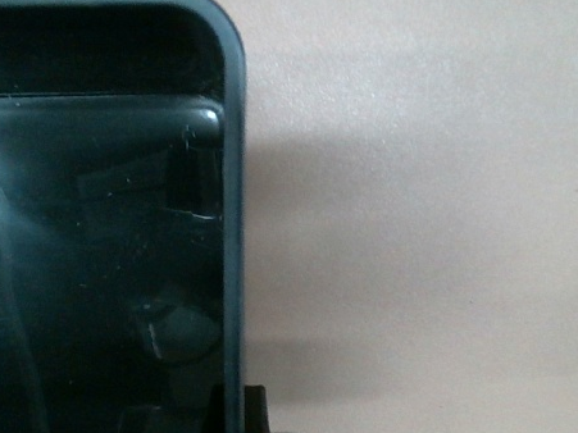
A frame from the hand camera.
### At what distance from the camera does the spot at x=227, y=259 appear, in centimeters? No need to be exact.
The spot at x=227, y=259 sits about 10 centimeters away.

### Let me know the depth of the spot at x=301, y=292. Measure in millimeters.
That's 208 millimeters.

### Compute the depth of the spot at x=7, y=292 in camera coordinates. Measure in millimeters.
The depth is 209 millimeters.

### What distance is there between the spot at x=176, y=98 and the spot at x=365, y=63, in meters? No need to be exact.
It comes to 0.07 meters.

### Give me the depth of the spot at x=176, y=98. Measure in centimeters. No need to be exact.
Approximately 19 centimeters.

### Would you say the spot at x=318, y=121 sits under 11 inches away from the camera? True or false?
true

